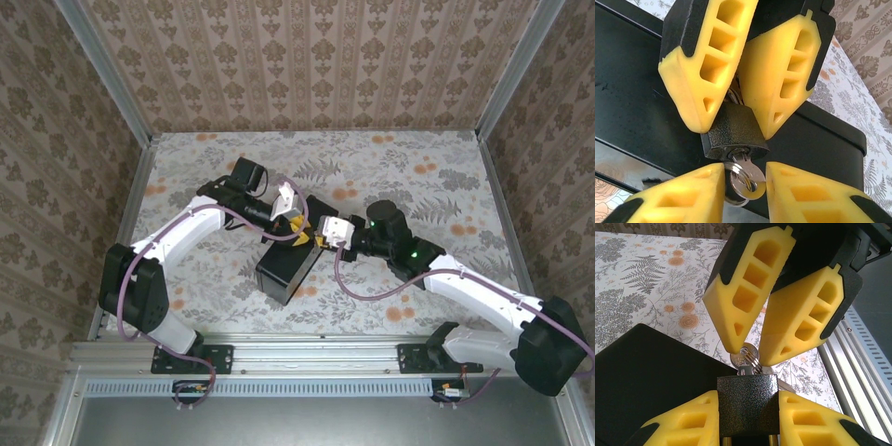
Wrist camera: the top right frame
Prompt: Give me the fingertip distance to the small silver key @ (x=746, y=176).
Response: 0.1 inches

